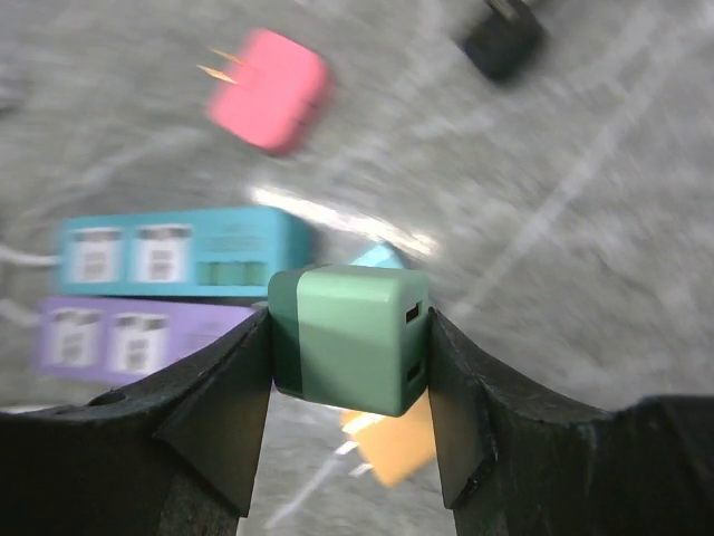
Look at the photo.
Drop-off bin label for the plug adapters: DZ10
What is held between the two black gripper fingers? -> The gripper is holding a small, light green block with dark slots on one side.
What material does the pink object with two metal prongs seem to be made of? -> Its body seems to be made of smooth plastic.
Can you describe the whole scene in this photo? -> A black two-fingered gripper holds a light green block above a grey surface with pale streaks. Below it are a teal box and a purple box with white labels, along with a pink plug, an orange plug and a black object. Much of the background is blurry.
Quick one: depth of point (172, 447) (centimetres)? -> ~7.1 cm
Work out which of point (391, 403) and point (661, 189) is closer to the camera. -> point (391, 403)
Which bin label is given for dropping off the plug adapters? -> DZ10
